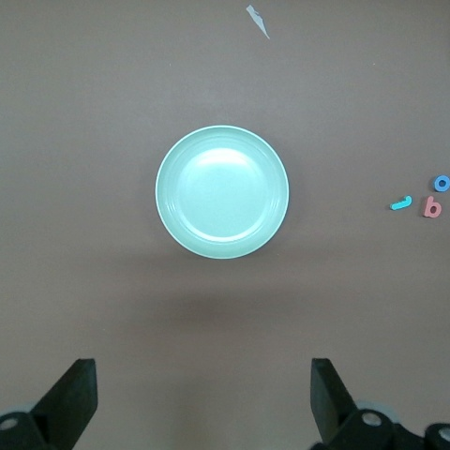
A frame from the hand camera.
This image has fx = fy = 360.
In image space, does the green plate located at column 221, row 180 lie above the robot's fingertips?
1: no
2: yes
2: yes
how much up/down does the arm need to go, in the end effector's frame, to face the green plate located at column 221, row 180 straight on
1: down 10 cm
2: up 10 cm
2: up 10 cm
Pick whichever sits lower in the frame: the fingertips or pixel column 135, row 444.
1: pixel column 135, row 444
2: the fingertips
1: pixel column 135, row 444
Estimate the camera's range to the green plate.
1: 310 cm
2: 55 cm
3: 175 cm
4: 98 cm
2: 55 cm
